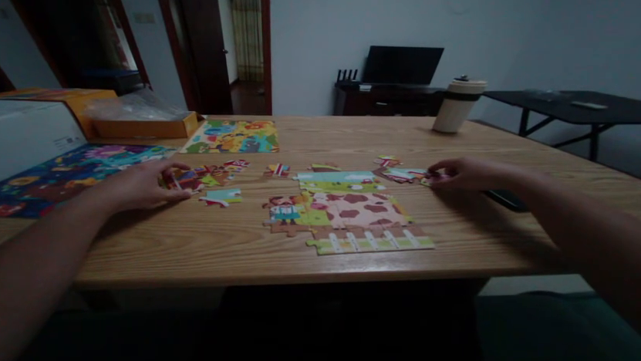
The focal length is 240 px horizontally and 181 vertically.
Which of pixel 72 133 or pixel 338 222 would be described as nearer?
pixel 338 222

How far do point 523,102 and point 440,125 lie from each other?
54.73 inches

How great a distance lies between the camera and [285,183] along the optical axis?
444mm

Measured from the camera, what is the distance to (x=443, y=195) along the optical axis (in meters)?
0.46

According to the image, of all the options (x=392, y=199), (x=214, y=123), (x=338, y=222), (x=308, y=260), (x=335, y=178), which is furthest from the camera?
(x=214, y=123)

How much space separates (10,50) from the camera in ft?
5.03

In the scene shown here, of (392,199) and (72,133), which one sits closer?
(392,199)

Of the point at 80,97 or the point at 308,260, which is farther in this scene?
the point at 80,97

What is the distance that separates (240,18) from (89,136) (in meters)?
6.35

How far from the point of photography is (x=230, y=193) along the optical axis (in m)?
0.40

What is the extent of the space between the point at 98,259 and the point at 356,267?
11.69 inches

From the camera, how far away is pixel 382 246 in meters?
0.33

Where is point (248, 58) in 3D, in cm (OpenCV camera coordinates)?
(-175.6, -396.4, 564.9)

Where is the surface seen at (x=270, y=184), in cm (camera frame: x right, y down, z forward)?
(-9.3, 1.0, 43.8)

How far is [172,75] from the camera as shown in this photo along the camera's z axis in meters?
2.22

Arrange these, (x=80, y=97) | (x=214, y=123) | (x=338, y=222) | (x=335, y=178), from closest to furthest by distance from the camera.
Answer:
(x=338, y=222), (x=335, y=178), (x=80, y=97), (x=214, y=123)

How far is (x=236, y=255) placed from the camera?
287 millimetres

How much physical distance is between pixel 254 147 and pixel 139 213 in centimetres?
32.2

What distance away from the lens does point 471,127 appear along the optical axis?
2.922ft

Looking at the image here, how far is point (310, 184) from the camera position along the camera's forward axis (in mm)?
450

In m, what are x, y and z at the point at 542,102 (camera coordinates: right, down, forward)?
(1.428, -0.677, 1.749)

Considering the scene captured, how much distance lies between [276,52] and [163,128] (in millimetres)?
2230

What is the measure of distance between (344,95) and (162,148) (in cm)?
235.0
